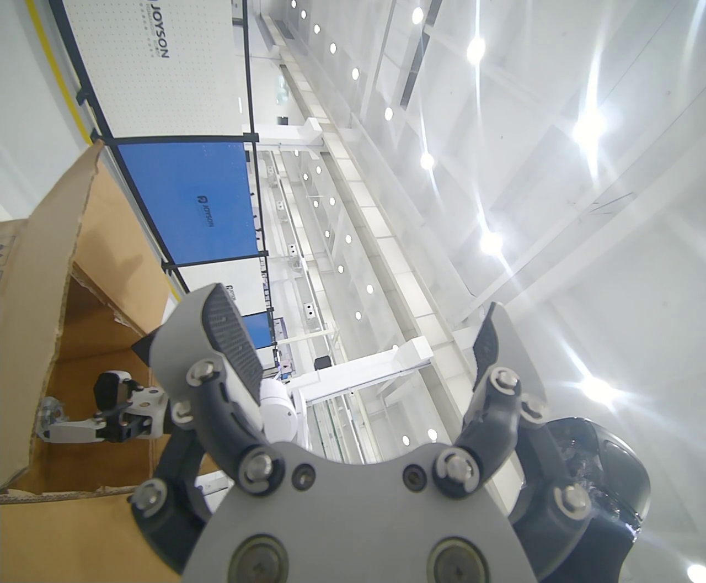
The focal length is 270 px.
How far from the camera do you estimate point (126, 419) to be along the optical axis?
0.995ft

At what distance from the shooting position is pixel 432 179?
5522 millimetres

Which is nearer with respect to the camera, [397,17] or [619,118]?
[619,118]

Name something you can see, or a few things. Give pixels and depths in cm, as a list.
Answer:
- high white ceiling [551, 165]: 366.7 cm

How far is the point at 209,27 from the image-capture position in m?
1.52

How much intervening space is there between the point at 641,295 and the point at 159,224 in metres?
5.44

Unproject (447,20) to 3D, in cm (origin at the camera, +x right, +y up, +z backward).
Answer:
(154.1, 483.9, -434.4)

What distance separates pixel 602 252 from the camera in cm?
325.1

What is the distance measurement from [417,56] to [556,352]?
6.15 m

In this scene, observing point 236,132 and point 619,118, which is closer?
point 236,132

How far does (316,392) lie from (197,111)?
5186mm

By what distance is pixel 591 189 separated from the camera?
3.29m

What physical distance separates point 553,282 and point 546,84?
281.0cm

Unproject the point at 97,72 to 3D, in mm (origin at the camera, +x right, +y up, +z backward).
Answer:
(-1673, 1394, -1480)

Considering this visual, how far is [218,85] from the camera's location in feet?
5.88

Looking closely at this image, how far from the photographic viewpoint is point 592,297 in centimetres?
346.1

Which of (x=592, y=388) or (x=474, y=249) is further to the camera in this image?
(x=474, y=249)

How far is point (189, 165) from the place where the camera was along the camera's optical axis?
215.1cm
